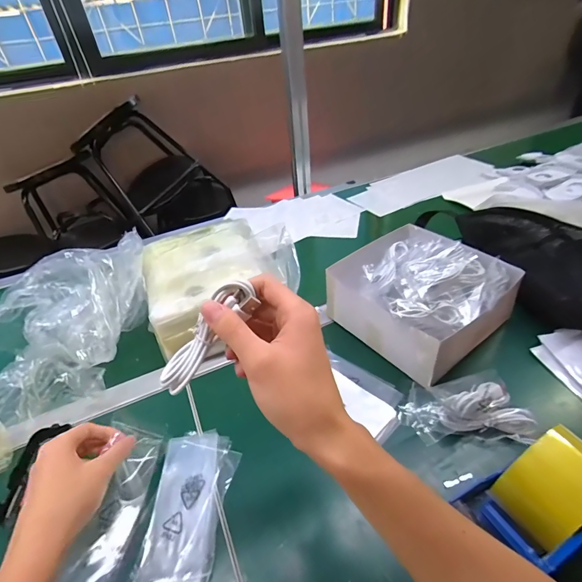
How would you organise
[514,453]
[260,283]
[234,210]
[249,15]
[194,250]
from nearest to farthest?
[260,283]
[514,453]
[194,250]
[234,210]
[249,15]

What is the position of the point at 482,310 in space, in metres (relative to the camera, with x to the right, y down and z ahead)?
(0.247, 0.025, 0.449)

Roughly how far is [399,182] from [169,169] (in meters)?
0.981

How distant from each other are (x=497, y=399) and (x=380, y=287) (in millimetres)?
196

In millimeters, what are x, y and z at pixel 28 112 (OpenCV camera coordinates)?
(-1324, -898, 1746)

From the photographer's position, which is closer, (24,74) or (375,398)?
(375,398)

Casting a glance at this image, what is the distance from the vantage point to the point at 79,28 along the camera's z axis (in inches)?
48.23

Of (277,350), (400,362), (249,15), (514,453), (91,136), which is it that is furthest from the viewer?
(249,15)

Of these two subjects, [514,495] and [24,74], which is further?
[24,74]

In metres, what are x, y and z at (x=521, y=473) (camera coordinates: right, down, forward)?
(0.204, 0.162, 0.308)

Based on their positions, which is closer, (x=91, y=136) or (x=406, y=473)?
(x=406, y=473)

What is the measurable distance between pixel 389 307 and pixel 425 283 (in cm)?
6.2

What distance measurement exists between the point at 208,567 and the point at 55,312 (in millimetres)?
380

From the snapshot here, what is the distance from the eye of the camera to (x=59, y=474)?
29.4 centimetres

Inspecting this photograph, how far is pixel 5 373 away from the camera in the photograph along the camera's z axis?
0.474m

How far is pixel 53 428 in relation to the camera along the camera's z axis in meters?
0.442

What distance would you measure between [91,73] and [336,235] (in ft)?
3.985

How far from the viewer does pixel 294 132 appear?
884 millimetres

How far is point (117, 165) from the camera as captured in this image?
1380 millimetres

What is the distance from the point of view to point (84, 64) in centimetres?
127.5

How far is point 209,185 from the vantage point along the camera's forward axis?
1.547 meters

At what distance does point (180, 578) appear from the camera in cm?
33.1

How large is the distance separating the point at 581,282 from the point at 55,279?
2.519 feet
